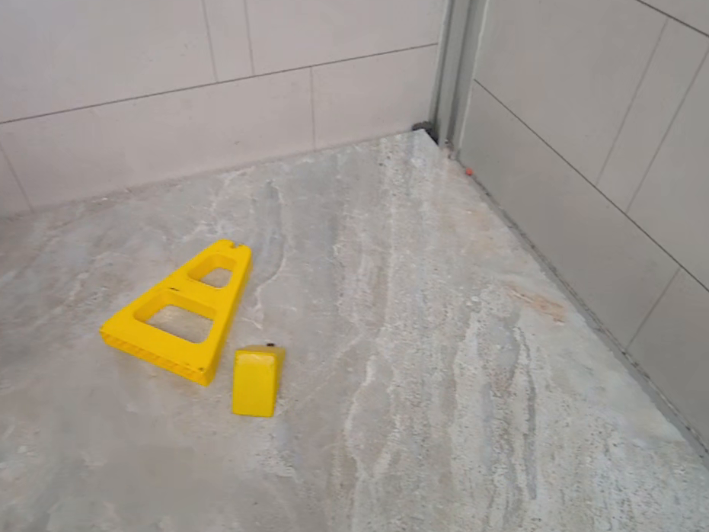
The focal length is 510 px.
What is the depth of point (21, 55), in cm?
41.7
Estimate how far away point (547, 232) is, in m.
0.497
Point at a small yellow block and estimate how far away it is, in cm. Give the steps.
Pixel: (253, 379)
Edge pixels: (251, 416), (261, 345)
Apparent span = sqrt((261 - 251)**2 + (416 - 345)**2) = 72 px
True span ~ 4.7 cm
Depth = focal length * true span / apparent span = 510 * 4.7 / 72 = 33.3 cm
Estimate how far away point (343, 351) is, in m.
0.393
